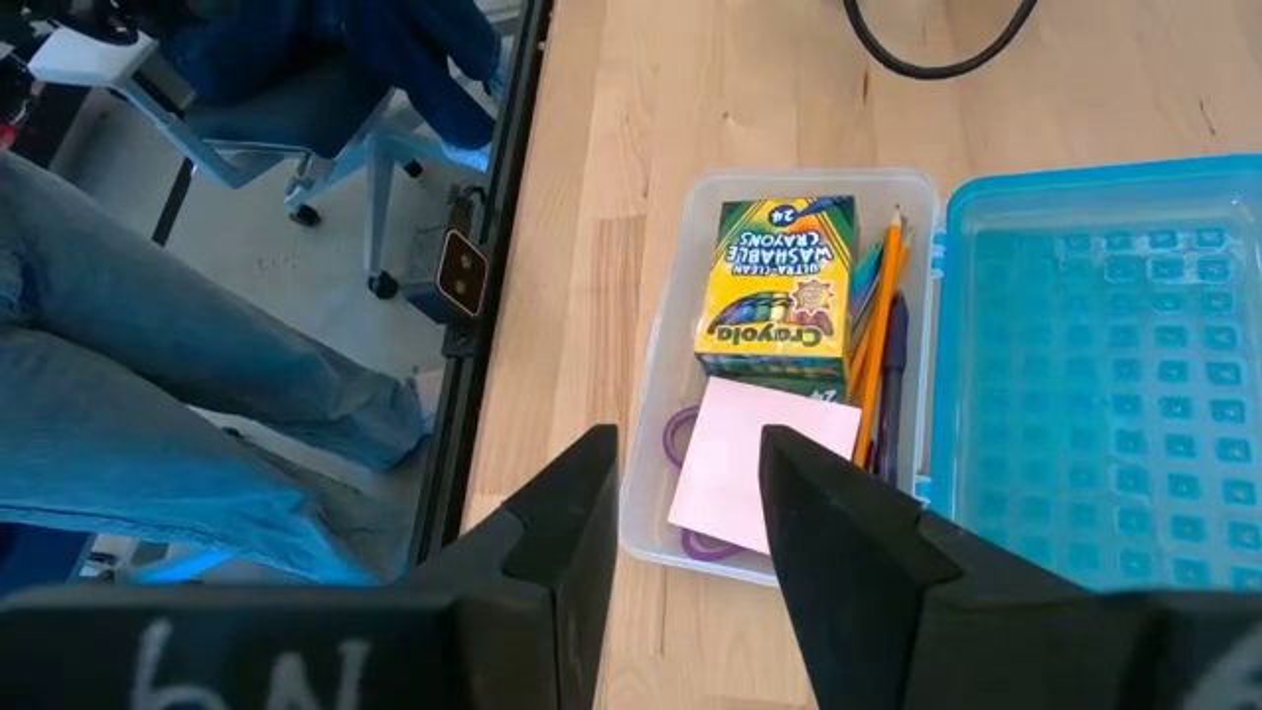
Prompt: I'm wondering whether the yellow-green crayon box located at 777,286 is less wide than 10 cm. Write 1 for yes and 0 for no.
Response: 1

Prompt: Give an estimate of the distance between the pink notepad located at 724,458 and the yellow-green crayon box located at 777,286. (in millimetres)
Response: About 89 mm

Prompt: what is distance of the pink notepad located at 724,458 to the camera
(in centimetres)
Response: About 31 cm

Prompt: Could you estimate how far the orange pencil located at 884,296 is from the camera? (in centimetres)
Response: About 32 cm

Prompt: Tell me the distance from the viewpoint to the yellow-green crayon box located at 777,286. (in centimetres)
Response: About 32 cm

